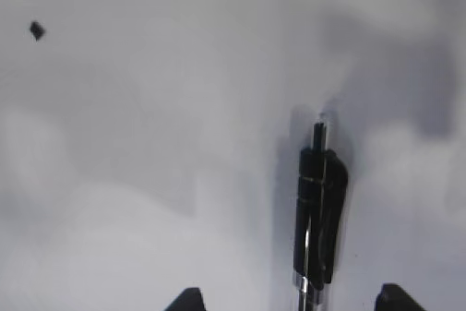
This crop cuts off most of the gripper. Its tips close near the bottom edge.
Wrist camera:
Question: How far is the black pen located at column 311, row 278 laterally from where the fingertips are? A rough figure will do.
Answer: My estimate is 1 cm right.

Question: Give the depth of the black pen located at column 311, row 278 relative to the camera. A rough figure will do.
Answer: It's 16 cm away.

